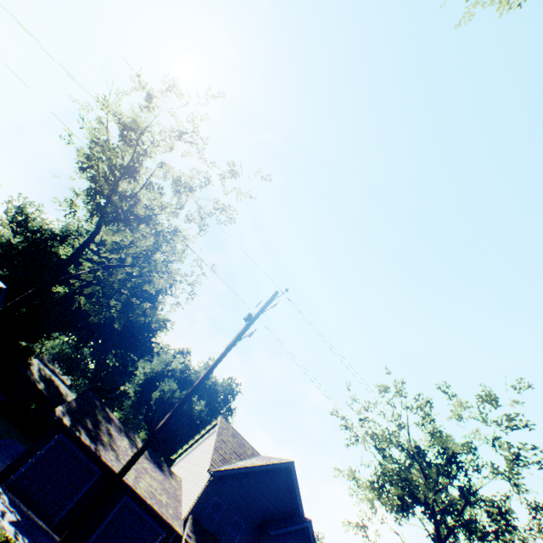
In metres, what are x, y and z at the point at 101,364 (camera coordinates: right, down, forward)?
(-47.27, 25.81, 75.44)

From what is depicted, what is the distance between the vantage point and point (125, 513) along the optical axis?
53.7ft

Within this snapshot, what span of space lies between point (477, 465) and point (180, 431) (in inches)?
1880

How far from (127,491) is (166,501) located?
2677mm

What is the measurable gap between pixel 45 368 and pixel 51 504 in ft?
126

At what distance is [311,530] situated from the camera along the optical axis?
19.6 m

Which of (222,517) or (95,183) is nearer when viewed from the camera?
(95,183)

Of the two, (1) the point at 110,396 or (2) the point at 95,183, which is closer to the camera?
(2) the point at 95,183

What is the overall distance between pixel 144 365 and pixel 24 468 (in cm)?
5067

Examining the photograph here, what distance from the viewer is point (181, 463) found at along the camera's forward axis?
25.5 m

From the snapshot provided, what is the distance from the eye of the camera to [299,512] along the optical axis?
68.7ft

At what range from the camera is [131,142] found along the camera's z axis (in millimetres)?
16984

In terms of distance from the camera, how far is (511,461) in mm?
16125

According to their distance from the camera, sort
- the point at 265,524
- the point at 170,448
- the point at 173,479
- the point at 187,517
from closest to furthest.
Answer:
the point at 187,517 → the point at 265,524 → the point at 173,479 → the point at 170,448

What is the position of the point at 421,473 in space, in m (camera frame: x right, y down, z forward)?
(10.21, 13.80, 18.52)

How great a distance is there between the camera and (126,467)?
7434 millimetres

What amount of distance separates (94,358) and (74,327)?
39548mm

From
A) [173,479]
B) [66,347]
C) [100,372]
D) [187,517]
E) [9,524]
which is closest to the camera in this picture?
[9,524]

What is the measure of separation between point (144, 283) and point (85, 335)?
110 ft

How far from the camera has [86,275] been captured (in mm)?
17438

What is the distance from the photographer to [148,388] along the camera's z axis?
170 ft

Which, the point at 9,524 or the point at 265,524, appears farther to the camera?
the point at 265,524

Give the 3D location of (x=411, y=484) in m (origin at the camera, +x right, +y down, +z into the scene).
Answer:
(9.29, 14.07, 17.97)
